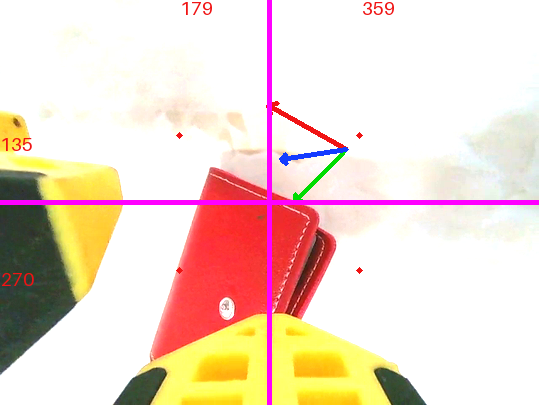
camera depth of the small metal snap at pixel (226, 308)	13.8 cm.
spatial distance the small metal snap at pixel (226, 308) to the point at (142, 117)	11.9 cm.
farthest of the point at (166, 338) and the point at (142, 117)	The point at (142, 117).
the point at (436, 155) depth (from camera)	14.2 cm.
